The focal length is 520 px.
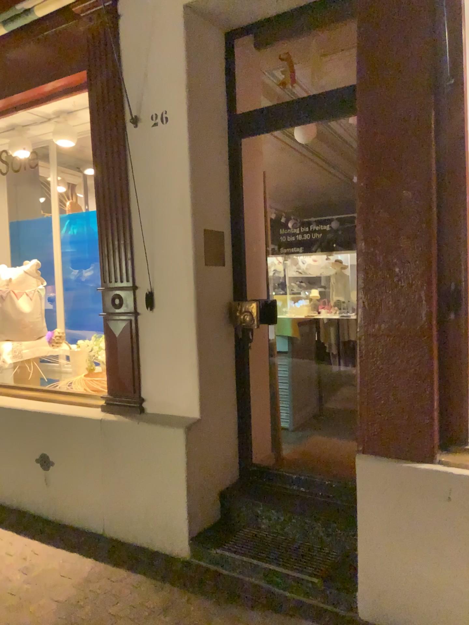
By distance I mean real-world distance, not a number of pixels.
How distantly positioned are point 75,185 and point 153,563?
127 inches

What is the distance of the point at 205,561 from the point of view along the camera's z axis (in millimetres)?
2619

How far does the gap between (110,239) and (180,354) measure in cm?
84

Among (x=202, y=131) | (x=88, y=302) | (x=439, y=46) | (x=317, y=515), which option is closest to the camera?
(x=439, y=46)

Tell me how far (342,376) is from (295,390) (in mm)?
508

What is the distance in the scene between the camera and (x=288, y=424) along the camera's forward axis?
422 centimetres

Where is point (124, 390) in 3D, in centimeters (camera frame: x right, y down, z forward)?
(-65, 51, 310)

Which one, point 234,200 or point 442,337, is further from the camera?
point 234,200

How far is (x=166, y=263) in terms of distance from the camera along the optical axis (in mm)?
2893

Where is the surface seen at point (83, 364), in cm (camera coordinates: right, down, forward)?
(-110, 43, 383)

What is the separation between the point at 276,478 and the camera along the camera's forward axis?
10.0 ft

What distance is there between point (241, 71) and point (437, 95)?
1520 mm

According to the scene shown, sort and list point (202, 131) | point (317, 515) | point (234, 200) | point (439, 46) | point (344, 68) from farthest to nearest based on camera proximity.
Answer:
point (344, 68) > point (234, 200) > point (202, 131) > point (317, 515) > point (439, 46)

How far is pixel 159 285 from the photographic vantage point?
292 centimetres

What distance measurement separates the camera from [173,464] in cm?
276

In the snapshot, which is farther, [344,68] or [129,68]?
[344,68]

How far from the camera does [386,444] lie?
213 cm

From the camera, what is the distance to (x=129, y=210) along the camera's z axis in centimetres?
302

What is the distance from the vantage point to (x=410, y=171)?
2092 mm

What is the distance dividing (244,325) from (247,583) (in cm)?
134

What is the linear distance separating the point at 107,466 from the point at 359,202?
2.04 m

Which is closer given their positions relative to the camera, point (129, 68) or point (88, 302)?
point (129, 68)

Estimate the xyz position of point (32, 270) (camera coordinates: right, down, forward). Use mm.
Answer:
(-1655, -284, 4285)
